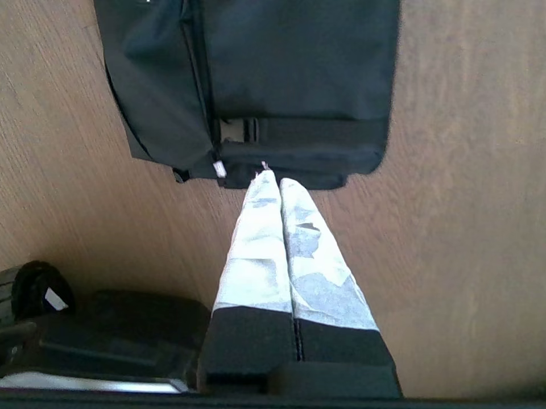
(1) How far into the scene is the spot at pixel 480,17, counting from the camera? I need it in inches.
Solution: about 19.5 in
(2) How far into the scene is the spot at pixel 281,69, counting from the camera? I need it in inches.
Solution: about 18.0 in
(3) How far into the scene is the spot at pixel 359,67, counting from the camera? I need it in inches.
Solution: about 18.9 in
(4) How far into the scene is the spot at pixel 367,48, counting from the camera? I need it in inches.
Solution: about 18.6 in
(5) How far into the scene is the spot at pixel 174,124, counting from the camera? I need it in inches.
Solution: about 18.0 in
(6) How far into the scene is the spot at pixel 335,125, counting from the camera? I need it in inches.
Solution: about 19.9 in
